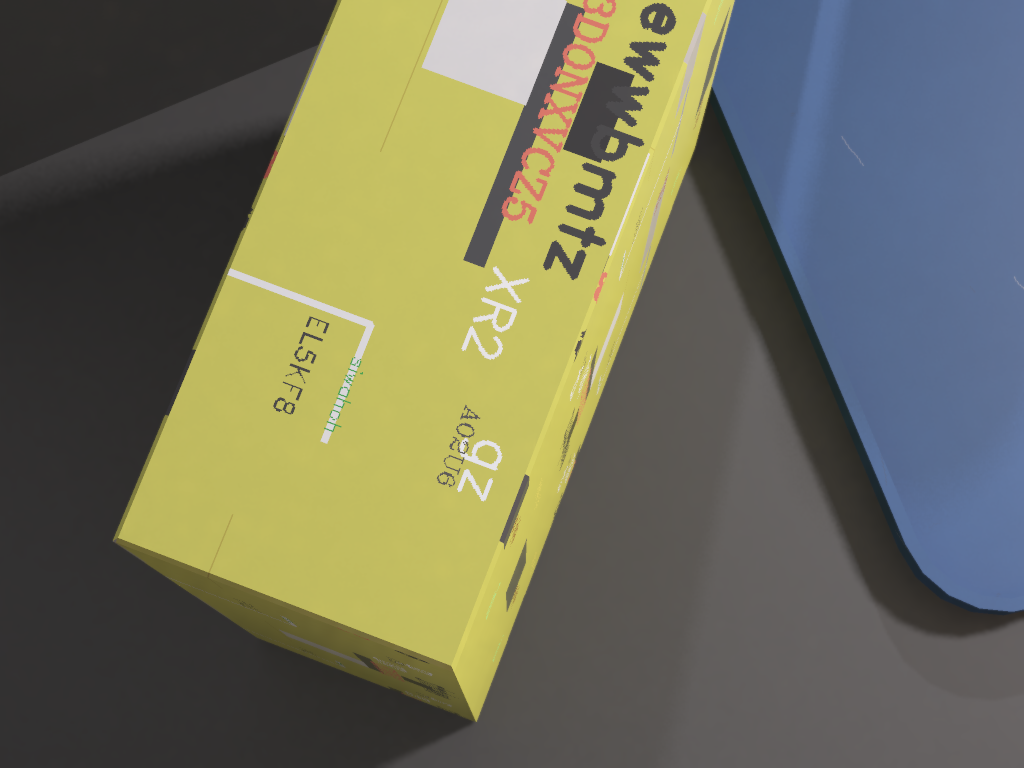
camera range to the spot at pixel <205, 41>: 57.5 centimeters
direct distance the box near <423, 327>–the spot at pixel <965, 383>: 25.1 centimeters
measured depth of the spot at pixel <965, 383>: 59.0 centimeters
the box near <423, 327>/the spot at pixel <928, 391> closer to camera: The box near <423, 327>
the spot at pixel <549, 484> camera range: 47.2 centimeters
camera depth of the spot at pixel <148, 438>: 59.1 centimeters
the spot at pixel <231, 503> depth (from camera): 37.2 centimeters
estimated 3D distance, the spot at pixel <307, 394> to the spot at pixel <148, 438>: 22.4 centimeters
